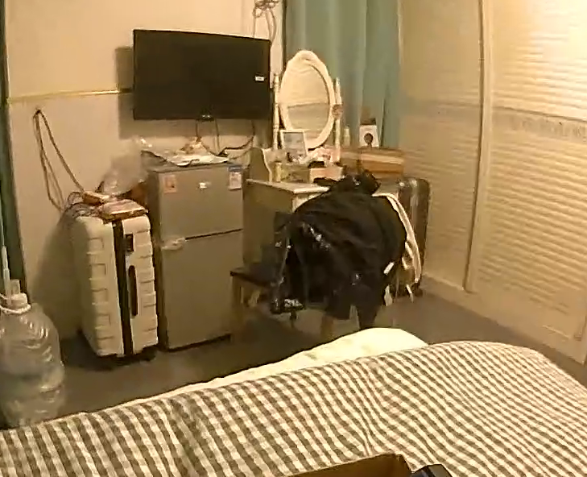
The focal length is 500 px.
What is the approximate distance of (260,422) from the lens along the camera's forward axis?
57.8 cm

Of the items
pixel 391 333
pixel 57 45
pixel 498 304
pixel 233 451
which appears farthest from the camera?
pixel 498 304

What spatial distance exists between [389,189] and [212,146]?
0.929m

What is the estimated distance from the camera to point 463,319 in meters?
2.685

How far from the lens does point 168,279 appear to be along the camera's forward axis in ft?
6.693

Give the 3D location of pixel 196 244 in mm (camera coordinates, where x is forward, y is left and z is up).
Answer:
(2102, 416, -24)

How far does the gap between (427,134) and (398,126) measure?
0.766ft

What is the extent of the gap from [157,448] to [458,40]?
2859 mm

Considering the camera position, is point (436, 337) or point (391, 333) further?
point (436, 337)

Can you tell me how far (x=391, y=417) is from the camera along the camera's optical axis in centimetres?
64.3

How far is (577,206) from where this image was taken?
222.8 centimetres

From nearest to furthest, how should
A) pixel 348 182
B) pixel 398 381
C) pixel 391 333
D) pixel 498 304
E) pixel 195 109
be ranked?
pixel 398 381, pixel 391 333, pixel 348 182, pixel 195 109, pixel 498 304

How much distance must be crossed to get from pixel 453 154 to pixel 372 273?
1.620m

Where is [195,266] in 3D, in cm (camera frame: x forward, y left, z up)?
(211.7, 42.4, -11.8)

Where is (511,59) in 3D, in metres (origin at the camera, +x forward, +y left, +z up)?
(2.426, -1.221, 1.012)

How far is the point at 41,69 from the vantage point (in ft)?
6.323

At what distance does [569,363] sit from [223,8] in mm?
2504

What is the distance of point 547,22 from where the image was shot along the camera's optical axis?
7.182ft

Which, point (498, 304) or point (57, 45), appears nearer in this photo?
point (57, 45)

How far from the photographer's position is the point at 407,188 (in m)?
2.722

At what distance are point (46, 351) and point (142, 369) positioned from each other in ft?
1.633

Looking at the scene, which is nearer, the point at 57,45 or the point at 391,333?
the point at 391,333

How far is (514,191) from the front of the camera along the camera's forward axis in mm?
2544
